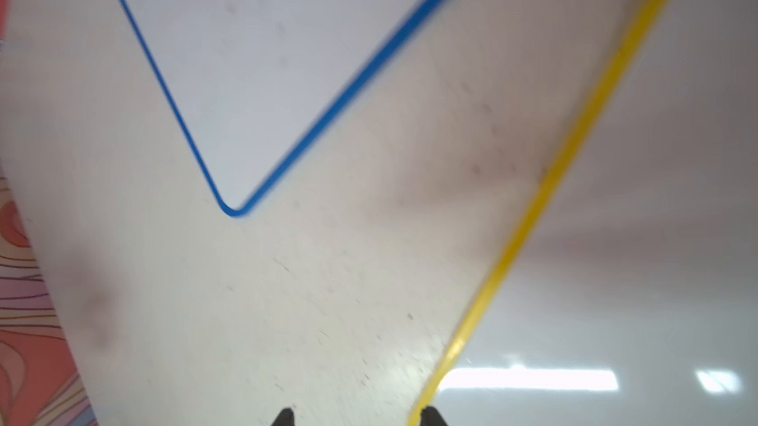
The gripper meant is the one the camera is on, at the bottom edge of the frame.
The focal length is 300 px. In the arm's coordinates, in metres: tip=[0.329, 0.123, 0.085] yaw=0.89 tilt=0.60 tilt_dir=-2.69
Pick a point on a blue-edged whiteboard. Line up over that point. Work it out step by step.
Blue-edged whiteboard: at (262, 56)
Spot straight below the gripper: (441, 326)
Gap right in the image ≈ -0.114 m
Gap up in the image ≈ 0.136 m
Image right, in the arm's axes = (cos(yaw), sin(yaw)) = (cos(0.89), sin(0.89)) = (0.629, 0.777)
Image up, in the arm's axes = (-sin(yaw), cos(yaw)) = (-0.777, 0.629)
Move = gap right · image right + gap up · image up = -0.114 · (0.629, 0.777) + 0.136 · (-0.777, 0.629) = (-0.177, -0.003) m
New position = tip + move = (0.329, 0.123) + (-0.177, -0.003) = (0.152, 0.120) m
Distance to move = √((-0.177)² + (-0.003)²) = 0.177 m
Lined up already (within 0.02 m)? 0.177 ≥ 0.02, so no
